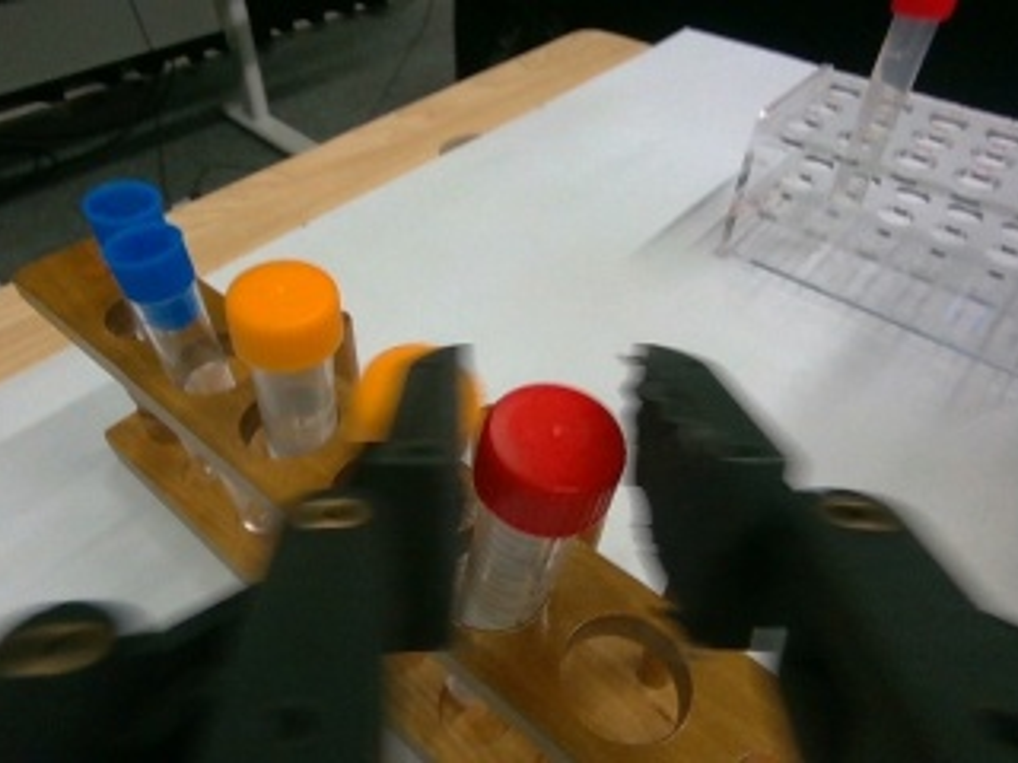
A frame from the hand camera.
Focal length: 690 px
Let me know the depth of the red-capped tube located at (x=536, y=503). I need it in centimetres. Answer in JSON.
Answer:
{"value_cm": 8.7}
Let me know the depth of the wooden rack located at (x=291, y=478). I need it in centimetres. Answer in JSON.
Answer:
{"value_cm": 14.8}
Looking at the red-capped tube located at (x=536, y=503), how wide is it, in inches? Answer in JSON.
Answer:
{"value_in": 0.6}
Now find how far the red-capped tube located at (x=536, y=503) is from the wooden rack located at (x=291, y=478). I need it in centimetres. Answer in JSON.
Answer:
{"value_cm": 7.8}
